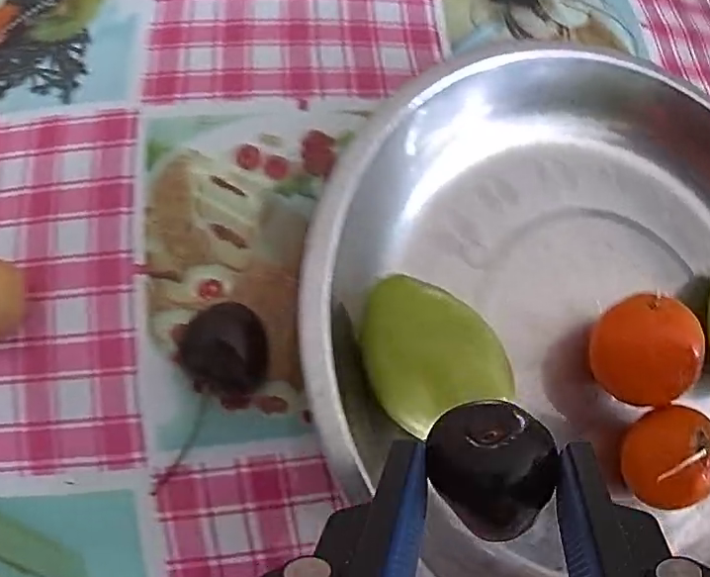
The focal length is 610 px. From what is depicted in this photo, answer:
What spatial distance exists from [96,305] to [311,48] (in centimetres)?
13.0

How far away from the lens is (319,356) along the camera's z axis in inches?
6.28

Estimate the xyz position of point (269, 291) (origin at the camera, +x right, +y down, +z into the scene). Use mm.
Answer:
(-28, 1, 198)

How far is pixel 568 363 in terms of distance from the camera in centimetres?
20.8

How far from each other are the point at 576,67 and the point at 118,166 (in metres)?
0.177

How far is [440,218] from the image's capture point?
8.47 inches

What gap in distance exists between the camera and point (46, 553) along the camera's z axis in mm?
158

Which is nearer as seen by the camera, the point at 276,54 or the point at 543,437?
the point at 543,437

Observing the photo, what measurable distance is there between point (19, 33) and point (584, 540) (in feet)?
0.869

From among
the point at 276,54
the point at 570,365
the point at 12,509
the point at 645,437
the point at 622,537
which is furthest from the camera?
the point at 276,54

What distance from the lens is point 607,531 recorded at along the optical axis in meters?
0.084

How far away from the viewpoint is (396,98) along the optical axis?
0.191m

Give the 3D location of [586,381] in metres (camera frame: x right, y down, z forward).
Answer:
(0.083, 0.034, 0.207)

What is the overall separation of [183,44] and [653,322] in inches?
8.05

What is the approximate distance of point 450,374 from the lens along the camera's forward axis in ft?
0.538

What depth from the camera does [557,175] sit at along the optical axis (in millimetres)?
232

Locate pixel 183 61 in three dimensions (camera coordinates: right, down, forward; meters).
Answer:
(-0.070, -0.087, 0.221)

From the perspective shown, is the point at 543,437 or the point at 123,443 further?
the point at 123,443

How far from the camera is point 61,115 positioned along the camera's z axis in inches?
8.02

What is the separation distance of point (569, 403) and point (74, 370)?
6.63 inches

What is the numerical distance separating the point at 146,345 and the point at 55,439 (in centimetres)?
4.3

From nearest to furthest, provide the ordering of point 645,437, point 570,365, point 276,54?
point 645,437
point 570,365
point 276,54

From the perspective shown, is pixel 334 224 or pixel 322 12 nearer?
pixel 334 224
